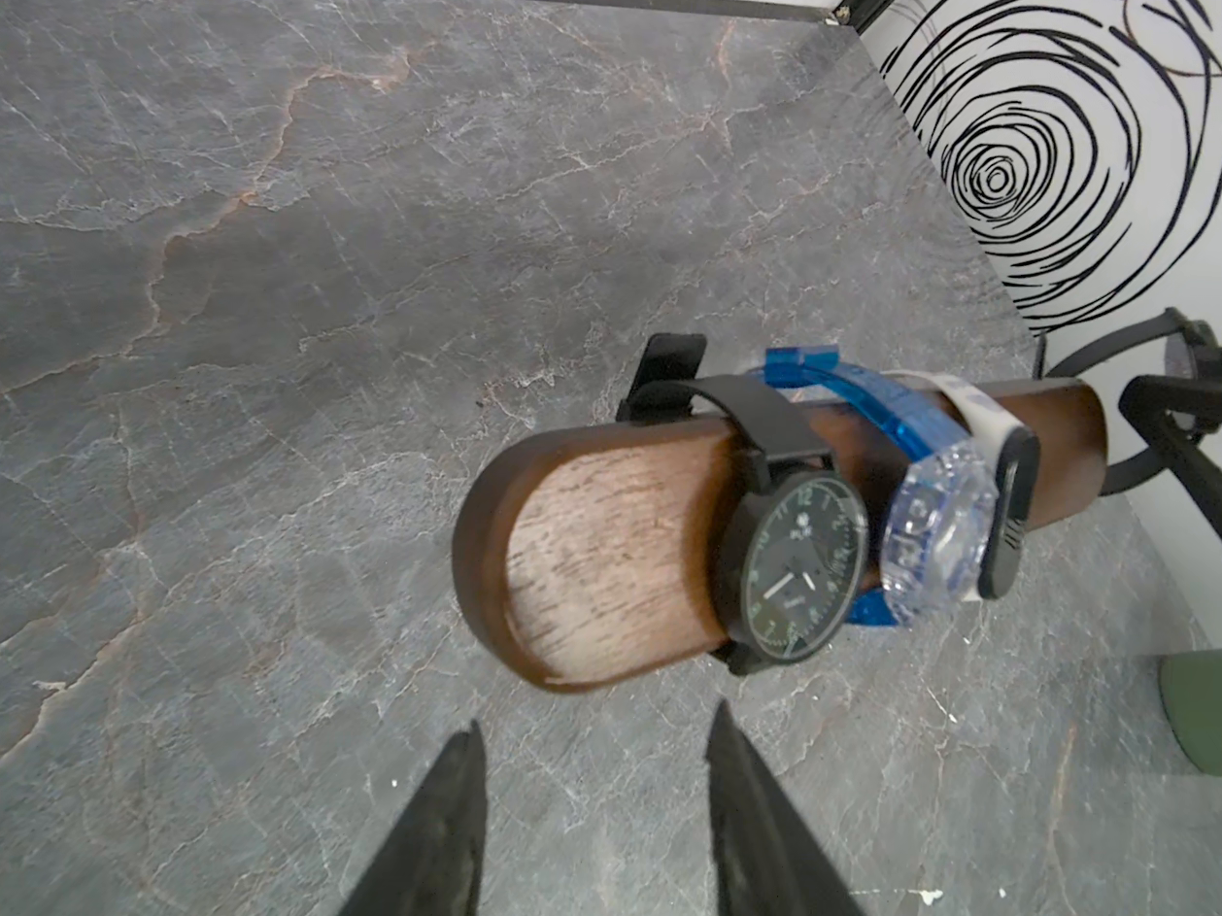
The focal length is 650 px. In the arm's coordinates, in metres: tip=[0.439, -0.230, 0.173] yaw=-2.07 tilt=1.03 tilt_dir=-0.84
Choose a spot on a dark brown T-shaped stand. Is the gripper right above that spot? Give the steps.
Dark brown T-shaped stand: at (607, 566)
Where the gripper would land: (359, 751)
Error right in the picture ≈ 0.010 m
Error up in the picture ≈ 0.029 m
Picture right, in the arm's axes = (cos(yaw), sin(yaw)) = (cos(-2.07), sin(-2.07)) = (-0.479, -0.878)
Picture up, in the arm's axes = (-sin(yaw), cos(yaw)) = (0.878, -0.479)
Move = error right × picture right + error up × picture up = 0.010 × (-0.479, -0.878) + 0.029 × (0.878, -0.479) = (0.021, -0.023) m
New position = tip + move = (0.439, -0.230) + (0.021, -0.023) = (0.460, -0.253) m
Length of the move = √(0.021² + (-0.023)²) = 0.031 m
Lined up (within 0.02 m)? 0.031 ≥ 0.02, so no
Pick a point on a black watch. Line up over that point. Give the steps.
Black watch: at (802, 569)
Where the gripper would land: (359, 751)
Error right in the picture ≈ 0.055 m
Error up in the picture ≈ 0.032 m
Picture right, in the arm's axes = (cos(yaw), sin(yaw)) = (cos(-2.07), sin(-2.07)) = (-0.479, -0.878)
Picture up, in the arm's axes = (-sin(yaw), cos(yaw)) = (0.878, -0.479)
Move = error right × picture right + error up × picture up = 0.055 × (-0.479, -0.878) + 0.032 × (0.878, -0.479) = (0.002, -0.064) m
New position = tip + move = (0.439, -0.230) + (0.002, -0.064) = (0.441, -0.294) m
Length of the move = √(0.002² + (-0.064)²) = 0.064 m
Already lined up (within 0.02 m)? 0.064 ≥ 0.02, so no
